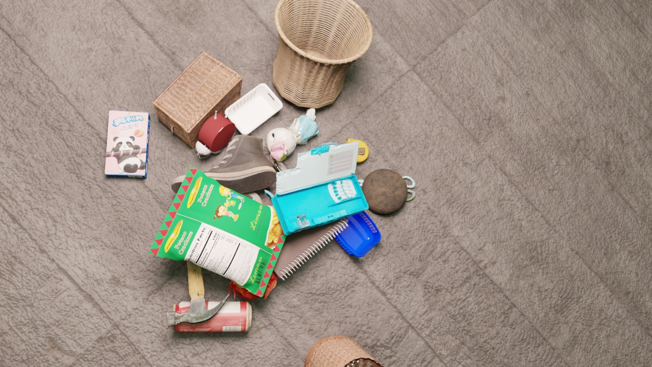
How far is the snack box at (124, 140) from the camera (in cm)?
108.6
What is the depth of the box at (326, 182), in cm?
106.2
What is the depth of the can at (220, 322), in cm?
104.1
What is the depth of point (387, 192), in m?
1.160
